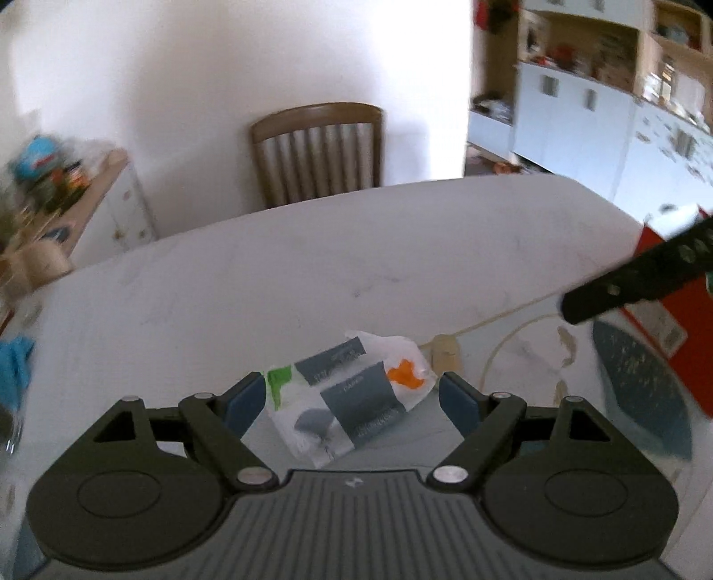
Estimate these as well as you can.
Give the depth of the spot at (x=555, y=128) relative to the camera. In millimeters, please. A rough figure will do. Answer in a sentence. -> Its depth is about 1871 mm.
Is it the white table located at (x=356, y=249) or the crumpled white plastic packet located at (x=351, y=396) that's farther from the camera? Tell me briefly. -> The white table.
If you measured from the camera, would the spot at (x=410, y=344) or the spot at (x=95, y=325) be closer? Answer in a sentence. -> The spot at (x=410, y=344) sits closer.
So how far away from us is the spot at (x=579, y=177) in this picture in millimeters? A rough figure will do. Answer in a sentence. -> That's 1855 mm.
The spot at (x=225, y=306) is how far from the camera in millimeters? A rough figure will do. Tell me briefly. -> Close to 335 mm.
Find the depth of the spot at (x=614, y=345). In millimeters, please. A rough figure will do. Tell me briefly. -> 268 mm, roughly.
